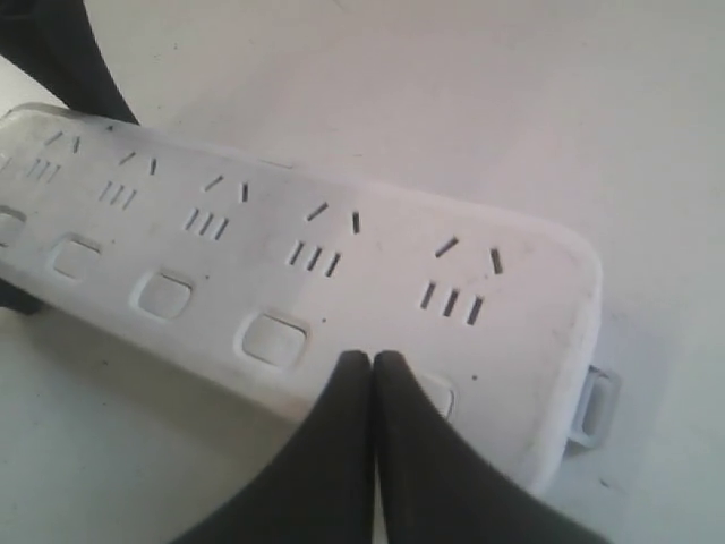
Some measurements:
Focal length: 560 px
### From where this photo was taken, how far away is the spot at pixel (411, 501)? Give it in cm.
6.8 centimetres.

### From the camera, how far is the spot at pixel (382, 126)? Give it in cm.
Looks like 21.6 centimetres.

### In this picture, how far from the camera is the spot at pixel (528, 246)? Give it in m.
Roughly 0.128 metres.

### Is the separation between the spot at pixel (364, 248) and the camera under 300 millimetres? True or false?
True.

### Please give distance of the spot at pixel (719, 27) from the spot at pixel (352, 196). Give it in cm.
I get 14.5 centimetres.

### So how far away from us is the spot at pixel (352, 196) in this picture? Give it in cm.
15.1 centimetres or so.

